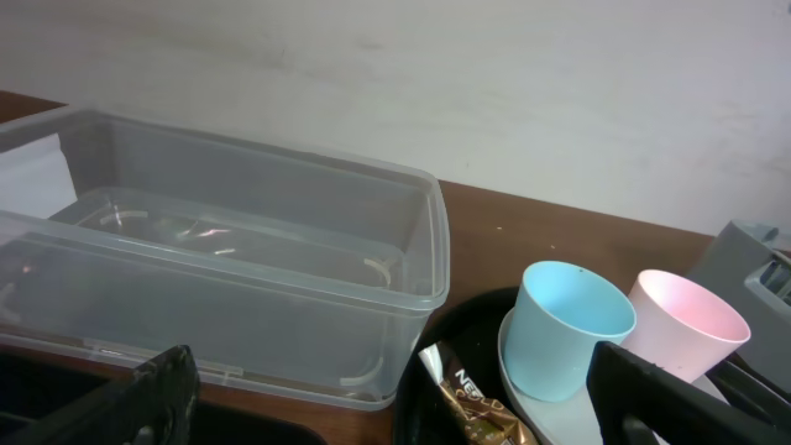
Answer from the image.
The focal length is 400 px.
A list of the two items meant to run from left to right was accidentally written right to left. Which item heads that mistaken list, the pink cup at (690, 331) or the gold-brown foil wrapper?
A. the gold-brown foil wrapper
B. the pink cup
Answer: B. the pink cup
In a left-right flipped copy of this picture, which side would the pink cup at (690, 331) be on relative to the gold-brown foil wrapper, left or right?
A. left
B. right
Answer: A. left
Does the light-blue cup at (572, 310) come before or after the image centre in a right-to-left scan?
A. after
B. before
Answer: B. before
